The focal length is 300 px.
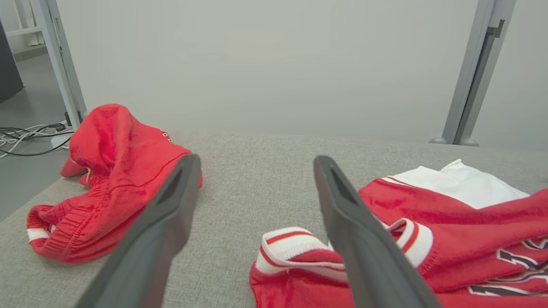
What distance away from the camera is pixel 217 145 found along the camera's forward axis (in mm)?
423

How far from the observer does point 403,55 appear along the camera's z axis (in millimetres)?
634

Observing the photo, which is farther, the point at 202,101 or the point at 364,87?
the point at 202,101

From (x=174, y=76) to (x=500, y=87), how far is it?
755 mm

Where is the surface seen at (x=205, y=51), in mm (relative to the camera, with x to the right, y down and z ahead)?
(-166, -251, 713)

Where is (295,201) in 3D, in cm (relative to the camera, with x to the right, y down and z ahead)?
(2.1, 4.7, 30.1)

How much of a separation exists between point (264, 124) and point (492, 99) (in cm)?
52.0

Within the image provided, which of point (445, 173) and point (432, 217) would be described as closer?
point (432, 217)

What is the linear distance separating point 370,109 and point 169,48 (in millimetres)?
513

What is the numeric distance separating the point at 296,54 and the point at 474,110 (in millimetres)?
416

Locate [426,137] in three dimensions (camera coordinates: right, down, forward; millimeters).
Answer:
(361, -40, 712)

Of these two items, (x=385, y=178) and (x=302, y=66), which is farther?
(x=302, y=66)

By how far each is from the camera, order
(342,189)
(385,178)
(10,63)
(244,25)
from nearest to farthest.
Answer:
(342,189), (385,178), (244,25), (10,63)

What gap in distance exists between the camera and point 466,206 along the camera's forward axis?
0.827 feet

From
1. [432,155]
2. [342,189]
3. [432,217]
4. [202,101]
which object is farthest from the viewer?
[202,101]

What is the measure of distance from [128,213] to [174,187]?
0.18m

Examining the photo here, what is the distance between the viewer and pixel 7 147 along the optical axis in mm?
1170

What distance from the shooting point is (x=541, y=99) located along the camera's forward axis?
0.62m

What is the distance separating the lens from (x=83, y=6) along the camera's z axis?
71.2cm

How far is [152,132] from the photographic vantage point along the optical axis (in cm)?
38.8

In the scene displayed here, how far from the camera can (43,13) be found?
2.438 ft

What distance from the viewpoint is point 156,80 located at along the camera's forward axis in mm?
779

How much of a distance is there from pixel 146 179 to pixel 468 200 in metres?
0.30
